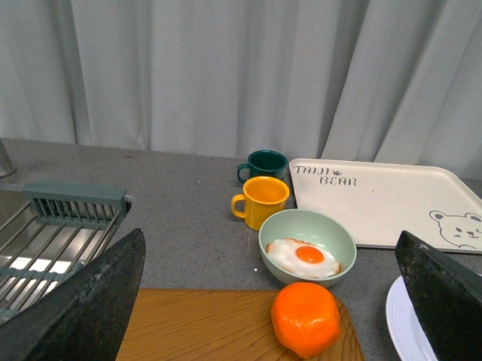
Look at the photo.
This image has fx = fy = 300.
1. remaining fingertip advance to the plate at (410, 341)?
Options: 48.8 cm | 24.2 cm | 12.0 cm
12.0 cm
2. Is the gripper going to be short of the orange even after moving 20 cm in the direction it points?
Options: No | Yes
No
3. Whether the plate at (410, 341) is to the gripper's right.
Options: Yes | No
Yes
4. What left-right shift would put the TCP in line with the orange?
Options: right by 5.7 cm | left by 5.7 cm
right by 5.7 cm
